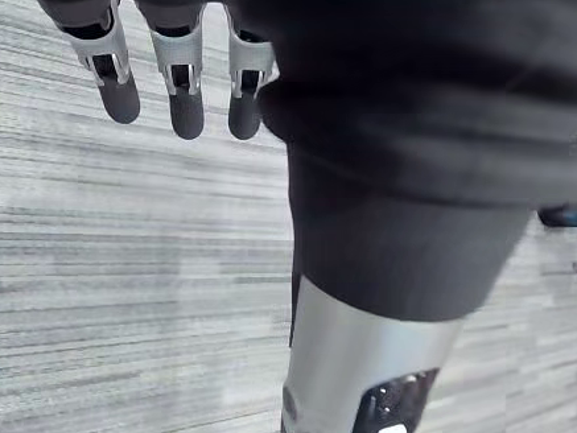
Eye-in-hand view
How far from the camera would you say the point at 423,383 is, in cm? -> Maybe 8.5 centimeters.
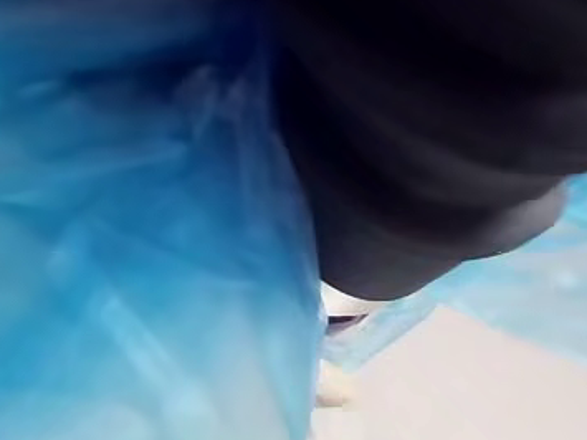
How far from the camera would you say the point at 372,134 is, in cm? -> Maybe 7.6 centimeters.
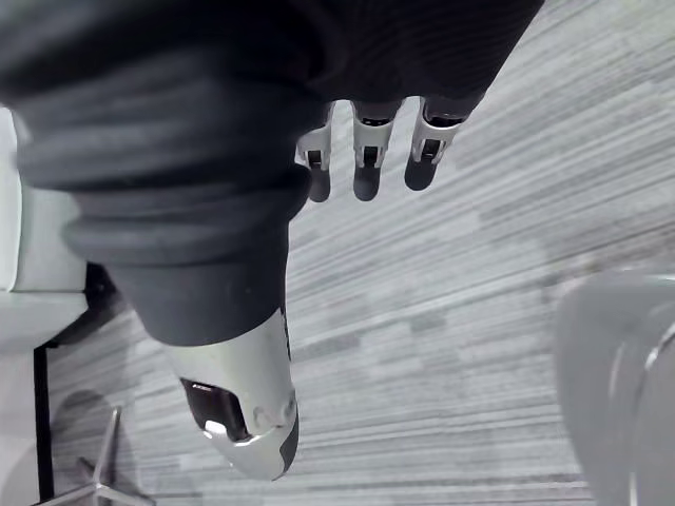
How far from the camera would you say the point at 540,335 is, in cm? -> Maybe 47.5 centimeters.
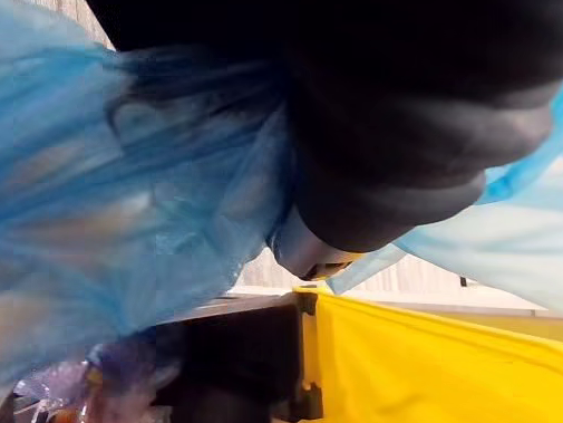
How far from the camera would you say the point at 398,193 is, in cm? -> Maybe 7.0 centimeters.
